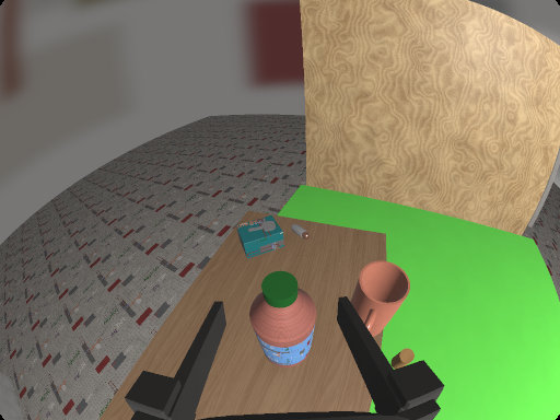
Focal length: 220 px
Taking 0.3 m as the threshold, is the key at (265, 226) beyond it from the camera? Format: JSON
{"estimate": true}
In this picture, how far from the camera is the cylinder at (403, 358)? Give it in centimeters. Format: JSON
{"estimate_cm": 19.6}
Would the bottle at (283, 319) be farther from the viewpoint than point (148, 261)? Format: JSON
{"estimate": false}
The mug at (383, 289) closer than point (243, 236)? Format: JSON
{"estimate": true}
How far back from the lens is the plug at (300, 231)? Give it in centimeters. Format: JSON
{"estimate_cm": 43.9}
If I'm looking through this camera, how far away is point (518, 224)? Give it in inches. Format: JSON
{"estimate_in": 15.5}
